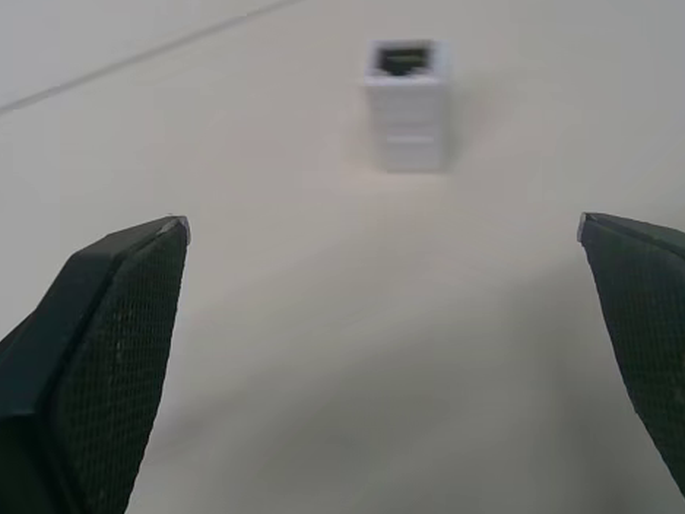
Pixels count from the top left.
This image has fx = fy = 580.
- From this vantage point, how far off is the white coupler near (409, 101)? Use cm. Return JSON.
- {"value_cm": 14.6}
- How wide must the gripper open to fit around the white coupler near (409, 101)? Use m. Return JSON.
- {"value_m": 0.021}
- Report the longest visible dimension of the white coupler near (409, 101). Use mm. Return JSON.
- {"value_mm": 36}
